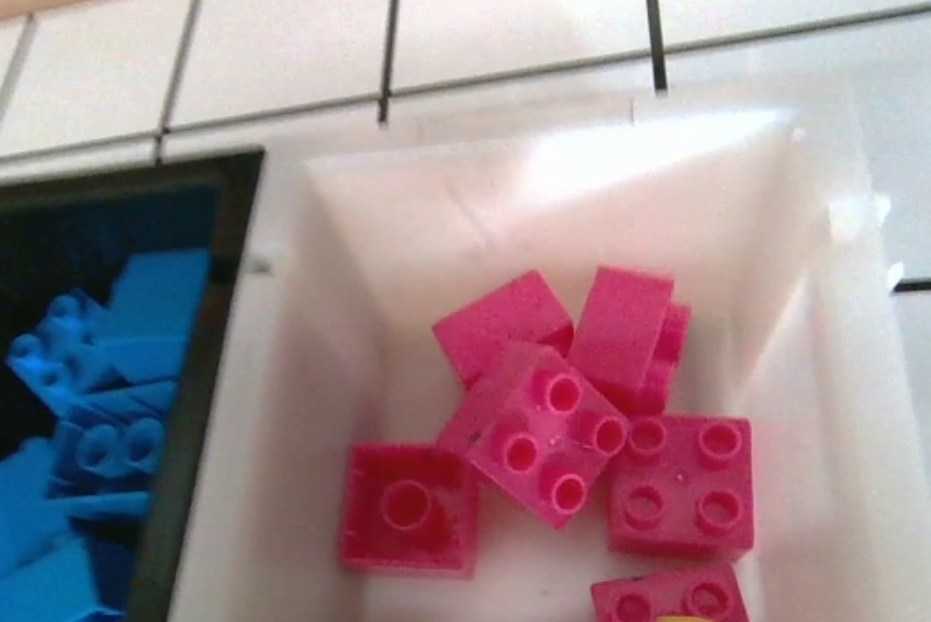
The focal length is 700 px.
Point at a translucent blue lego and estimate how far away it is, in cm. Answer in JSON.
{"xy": [143, 326], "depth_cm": 17.9}
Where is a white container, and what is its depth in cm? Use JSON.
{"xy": [727, 192], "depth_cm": 14.5}
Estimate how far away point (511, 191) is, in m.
0.156
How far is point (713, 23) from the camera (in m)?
0.240
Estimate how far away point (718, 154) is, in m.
0.137
